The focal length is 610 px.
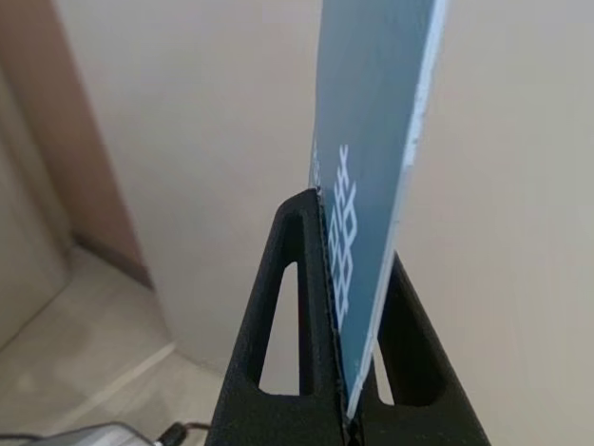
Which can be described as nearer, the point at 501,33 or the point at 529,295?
the point at 501,33

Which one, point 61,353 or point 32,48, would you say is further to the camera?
point 61,353

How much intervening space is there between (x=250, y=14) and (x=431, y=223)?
8.32 inches

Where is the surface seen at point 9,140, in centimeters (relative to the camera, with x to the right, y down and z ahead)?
(-45.1, -13.0, 94.3)

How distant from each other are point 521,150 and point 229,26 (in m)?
0.22

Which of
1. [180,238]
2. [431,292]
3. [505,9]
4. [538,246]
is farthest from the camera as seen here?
[180,238]

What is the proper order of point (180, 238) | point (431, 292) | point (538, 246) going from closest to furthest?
1. point (538, 246)
2. point (431, 292)
3. point (180, 238)

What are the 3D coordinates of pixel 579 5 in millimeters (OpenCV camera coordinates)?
(143, -111, 325)

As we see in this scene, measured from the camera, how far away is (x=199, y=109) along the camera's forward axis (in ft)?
1.77

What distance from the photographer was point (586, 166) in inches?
15.39

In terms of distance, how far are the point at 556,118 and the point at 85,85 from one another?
43.8cm

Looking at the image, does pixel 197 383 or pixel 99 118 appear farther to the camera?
pixel 197 383

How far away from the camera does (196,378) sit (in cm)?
95.8

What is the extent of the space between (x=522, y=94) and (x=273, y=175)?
0.24 metres

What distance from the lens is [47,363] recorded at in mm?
995

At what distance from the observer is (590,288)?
0.46 m

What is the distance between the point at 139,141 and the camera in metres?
0.63

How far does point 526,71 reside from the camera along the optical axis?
1.199 feet

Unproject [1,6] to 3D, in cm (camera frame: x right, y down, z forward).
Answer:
(-38.0, -27.8, 77.5)

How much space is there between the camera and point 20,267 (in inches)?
39.20

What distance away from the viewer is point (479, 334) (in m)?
0.57

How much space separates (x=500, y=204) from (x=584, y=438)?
0.31m

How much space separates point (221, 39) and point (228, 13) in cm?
2.5
